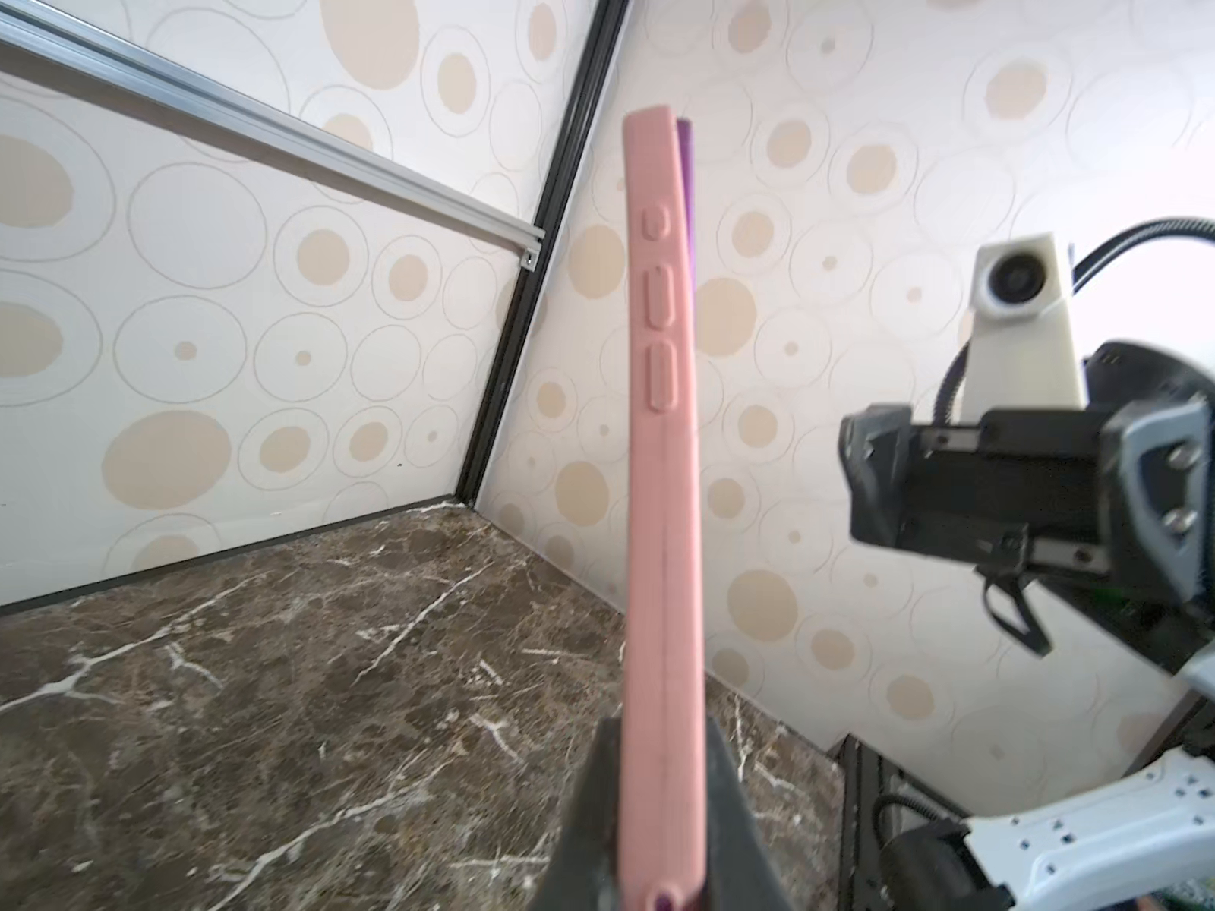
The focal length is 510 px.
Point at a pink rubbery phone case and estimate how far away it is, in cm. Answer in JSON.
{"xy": [661, 751], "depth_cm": 6.4}
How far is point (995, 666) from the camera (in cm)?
64.8
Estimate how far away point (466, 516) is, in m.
0.830
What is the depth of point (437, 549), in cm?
72.8
